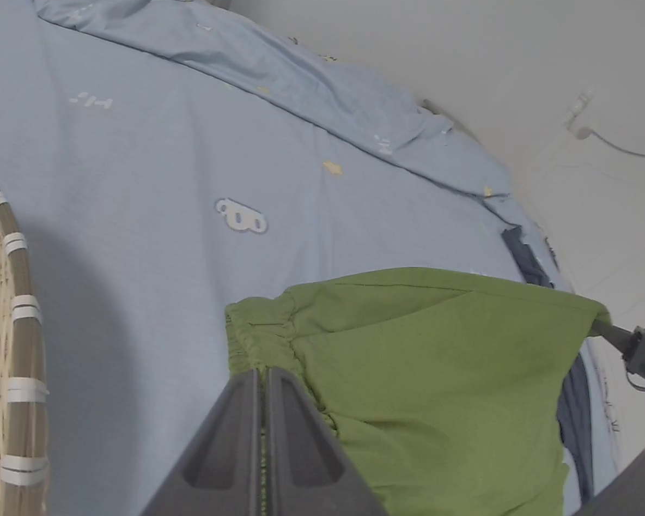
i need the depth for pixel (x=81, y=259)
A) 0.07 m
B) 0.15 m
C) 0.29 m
B
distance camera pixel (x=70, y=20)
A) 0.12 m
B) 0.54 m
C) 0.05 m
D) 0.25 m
D
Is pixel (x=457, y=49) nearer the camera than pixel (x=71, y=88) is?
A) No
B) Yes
A
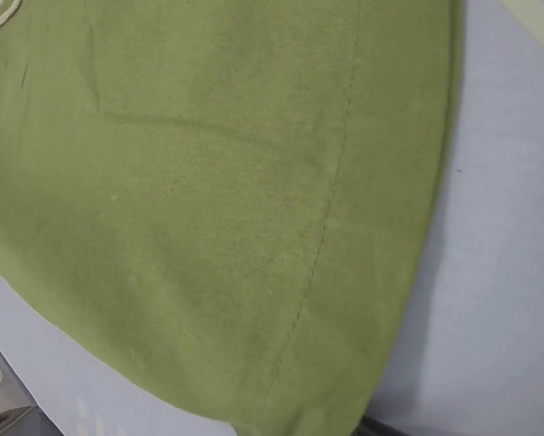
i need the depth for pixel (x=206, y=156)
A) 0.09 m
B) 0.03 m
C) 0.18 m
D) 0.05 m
A
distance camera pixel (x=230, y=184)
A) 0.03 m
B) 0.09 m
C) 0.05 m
B
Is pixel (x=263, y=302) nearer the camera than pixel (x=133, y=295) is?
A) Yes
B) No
A
